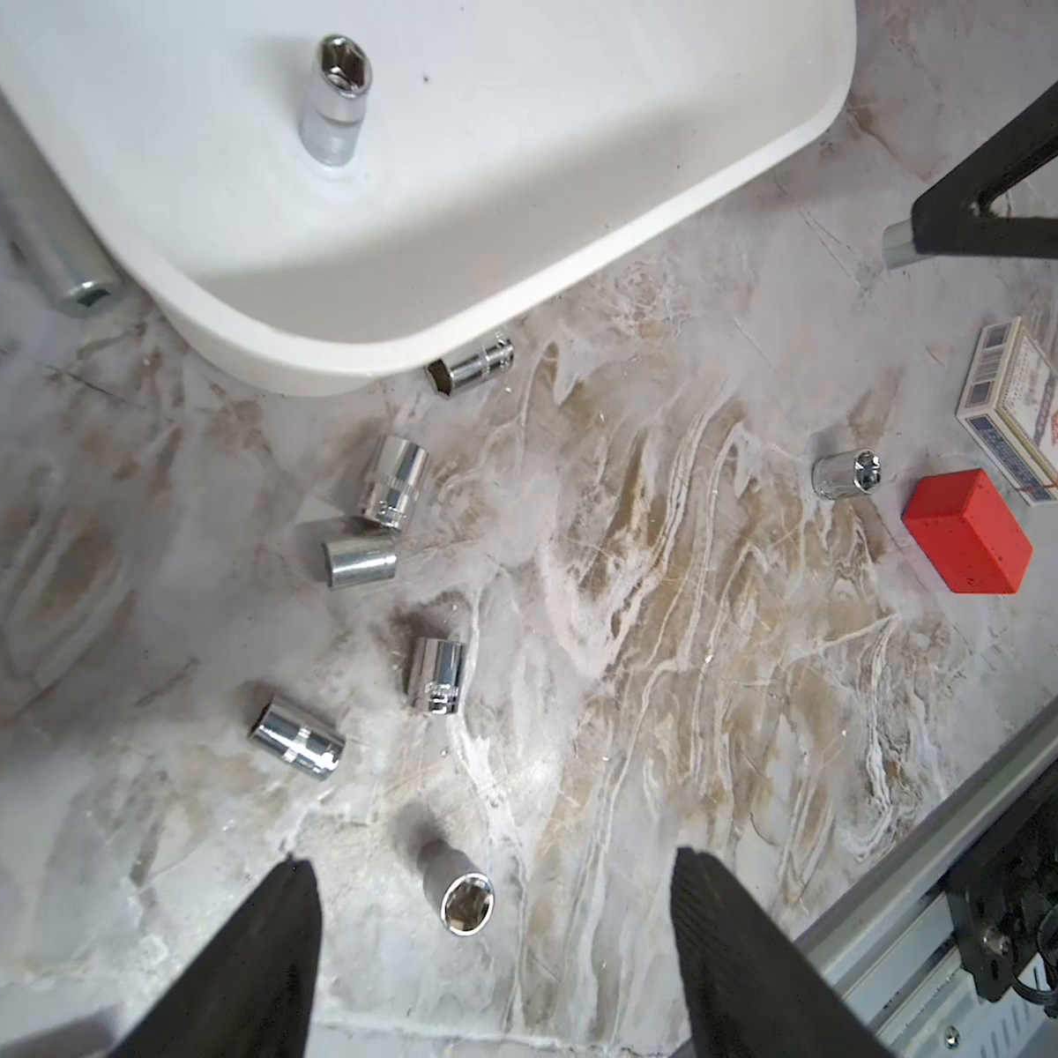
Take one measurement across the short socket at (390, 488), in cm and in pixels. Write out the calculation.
Actual size ≈ 2.6 cm
Endpoints: (379, 524), (407, 440)
Size in pixels = √((407 - 379)² + (524 - 440)²) = 89 px
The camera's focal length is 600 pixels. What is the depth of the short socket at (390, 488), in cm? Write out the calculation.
Depth = focal length × actual size / size in pixels = 600 × 2.6 / 89 = 17.5 cm
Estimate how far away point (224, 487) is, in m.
0.171
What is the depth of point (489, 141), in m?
0.208
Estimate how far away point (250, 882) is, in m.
0.171
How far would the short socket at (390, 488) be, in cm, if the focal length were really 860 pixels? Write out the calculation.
Depth = focal length × actual size / size in pixels = 860 × 2.6 / 89 = 25.1 cm
